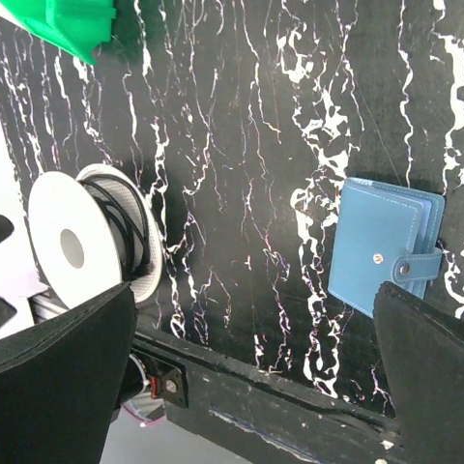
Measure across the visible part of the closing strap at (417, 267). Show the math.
Real size ≈ 3.9 cm
Edges: (391, 273), (440, 262)
Size in the image = √((440 - 391)² + (273 - 262)²) = 50 px
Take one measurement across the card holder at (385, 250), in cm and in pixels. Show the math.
Real size ≈ 8.5 cm
Edges: (335, 243), (442, 258)
Size in the image = √((442 - 335)² + (258 - 243)²) = 108 px
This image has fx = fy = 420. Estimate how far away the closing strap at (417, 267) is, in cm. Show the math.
Depth = focal length × real size / size in the image = 420 × 3.9 / 50 = 32.8 cm
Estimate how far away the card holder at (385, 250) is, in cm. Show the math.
Depth = focal length × real size / size in the image = 420 × 8.5 / 108 = 33.1 cm
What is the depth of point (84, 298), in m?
0.55
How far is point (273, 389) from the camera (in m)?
0.48
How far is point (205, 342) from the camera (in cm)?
53.3
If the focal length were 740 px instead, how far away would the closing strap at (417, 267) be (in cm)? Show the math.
Depth = focal length × real size / size in the image = 740 × 3.9 / 50 = 57.7 cm
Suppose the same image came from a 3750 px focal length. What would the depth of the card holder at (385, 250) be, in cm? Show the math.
Depth = focal length × real size / size in the image = 3750 × 8.5 / 108 = 295.1 cm
